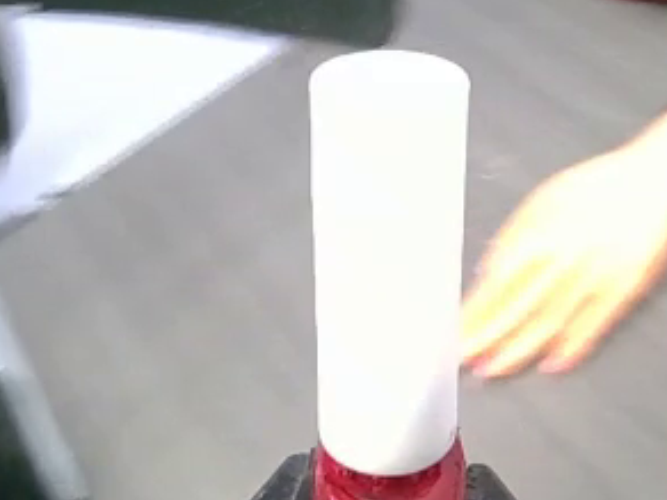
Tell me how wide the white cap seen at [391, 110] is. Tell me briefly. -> Best guess: 1.5 cm.
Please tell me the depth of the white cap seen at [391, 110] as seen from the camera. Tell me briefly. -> 7.9 cm or so.
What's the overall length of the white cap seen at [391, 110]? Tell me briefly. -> Around 4.6 cm long.
